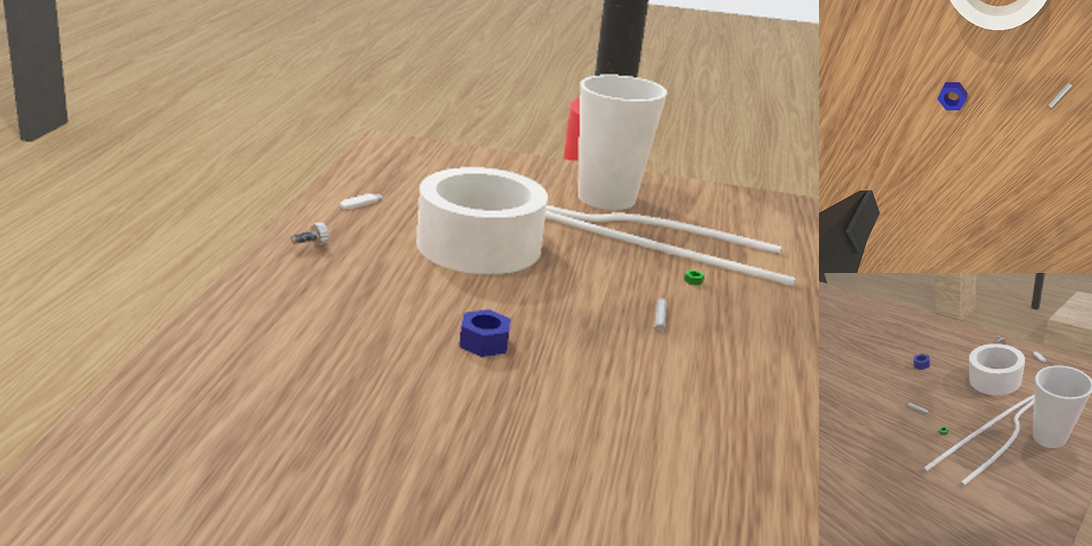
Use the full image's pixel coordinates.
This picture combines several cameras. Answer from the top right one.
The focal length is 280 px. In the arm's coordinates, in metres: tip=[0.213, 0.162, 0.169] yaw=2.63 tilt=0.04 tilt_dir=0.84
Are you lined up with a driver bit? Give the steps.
Driver bit: pixel (1060, 95)
Where the gripper would land: (1004, 29)
Offset right in the image ≈ 0.072 m
Offset up in the image ≈ -0.080 m
Image right, in the arm's axes = (cos(yaw), sin(yaw)) = (cos(2.63), sin(2.63)) = (-0.872, 0.490)
Image up, in the arm's axes = (-sin(yaw), cos(yaw)) = (-0.490, -0.872)
Move = offset right * image right + offset up * image up = 0.072 * (-0.872, 0.490) + (-0.080) * (-0.490, -0.872) = (-0.024, 0.105) m
Goal = tip + move = (0.213, 0.162) + (-0.024, 0.105) = (0.189, 0.267) m
Distance to move = sqrt((-0.024)^2 + 0.105^2) = 0.108 m
Lined up (within 0.02 m)? 0.108 >= 0.02, so no
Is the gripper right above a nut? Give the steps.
Nut: pixel (949, 102)
Where the gripper would land: (1004, 29)
Offset right in the image ≈ -0.072 m
Offset up in the image ≈ -0.089 m
Image right, in the arm's axes = (cos(yaw), sin(yaw)) = (cos(2.63), sin(2.63)) = (-0.872, 0.490)
Image up, in the arm's axes = (-sin(yaw), cos(yaw)) = (-0.490, -0.872)
Move = offset right * image right + offset up * image up = -0.072 * (-0.872, 0.490) + (-0.089) * (-0.490, -0.872) = (0.106, 0.042) m
Goal = tip + move = (0.213, 0.162) + (0.106, 0.042) = (0.319, 0.204) m
Distance to move = sqrt(0.106^2 + 0.042^2) = 0.114 m
Lined up (within 0.02 m)? 0.114 >= 0.02, so no
